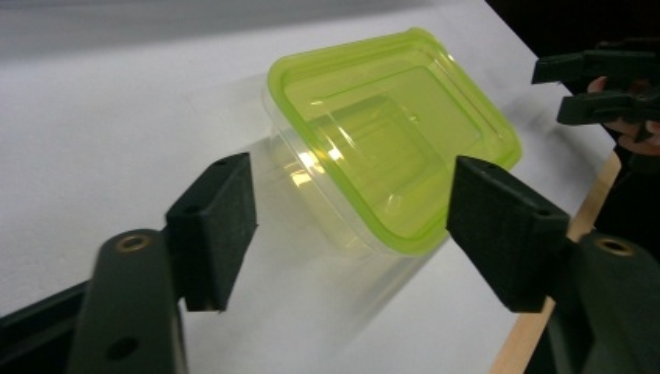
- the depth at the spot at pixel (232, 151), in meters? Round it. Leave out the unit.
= 0.18
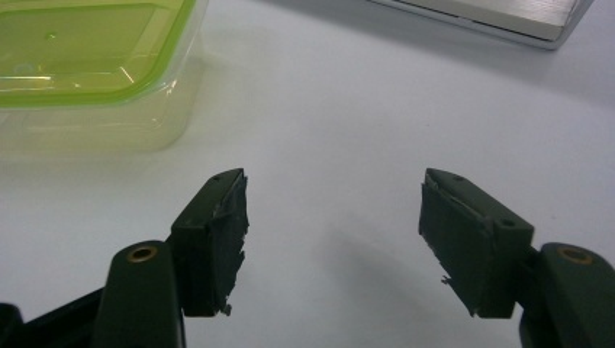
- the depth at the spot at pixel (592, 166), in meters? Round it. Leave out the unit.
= 0.16
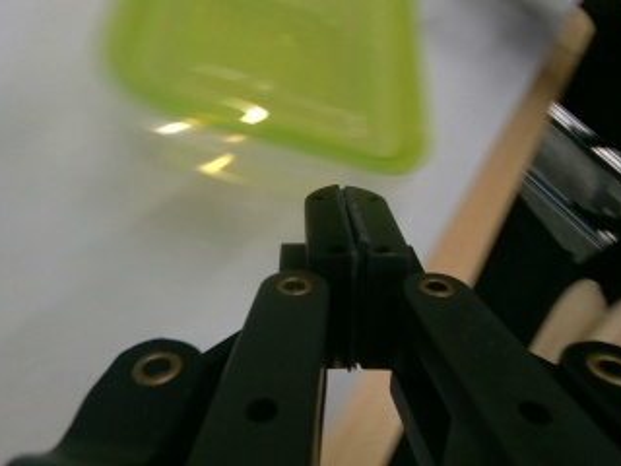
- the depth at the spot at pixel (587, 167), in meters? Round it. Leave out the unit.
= 1.48
